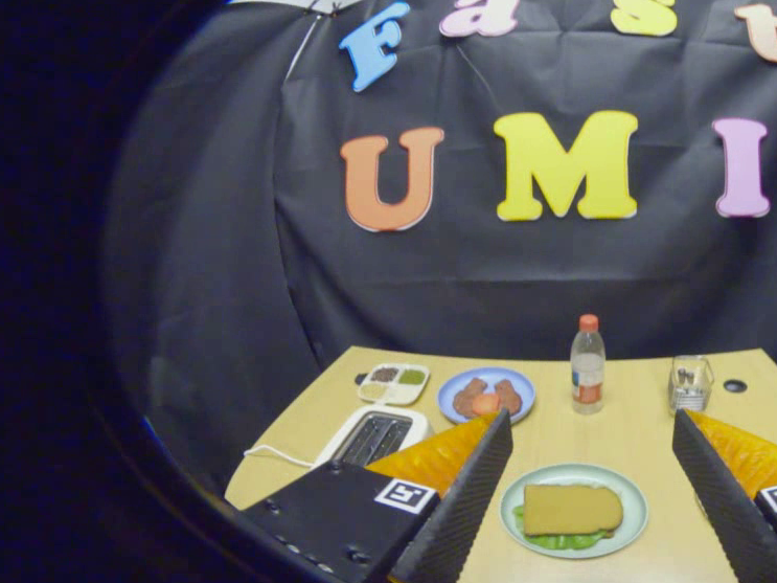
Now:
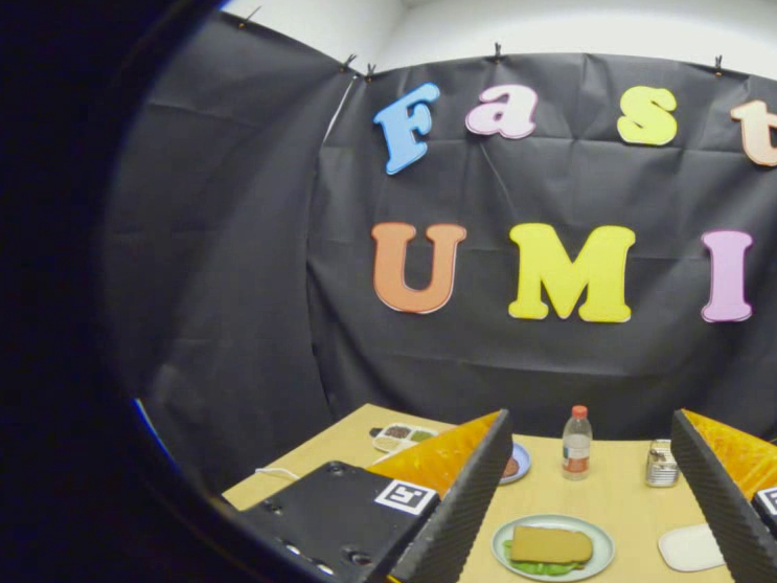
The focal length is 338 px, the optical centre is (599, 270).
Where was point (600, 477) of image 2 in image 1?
[618, 407]
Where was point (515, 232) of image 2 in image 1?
[499, 125]
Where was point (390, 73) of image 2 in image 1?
[356, 5]
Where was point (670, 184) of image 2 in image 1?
[674, 72]
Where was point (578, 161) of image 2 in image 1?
[568, 51]
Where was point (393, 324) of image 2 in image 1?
[371, 248]
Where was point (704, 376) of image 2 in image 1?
[720, 280]
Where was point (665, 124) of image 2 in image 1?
[664, 16]
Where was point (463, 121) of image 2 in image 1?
[437, 28]
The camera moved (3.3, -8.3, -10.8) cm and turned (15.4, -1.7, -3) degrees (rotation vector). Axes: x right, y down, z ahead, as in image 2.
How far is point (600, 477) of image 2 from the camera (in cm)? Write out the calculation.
In image 1: (618, 407)
Lens distortion: too large to triangulate
Estimated depth ≈ 64.0 cm
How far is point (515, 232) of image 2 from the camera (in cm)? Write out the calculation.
In image 1: (499, 125)
Lens distortion: too large to triangulate
Estimated depth ≈ 94.9 cm
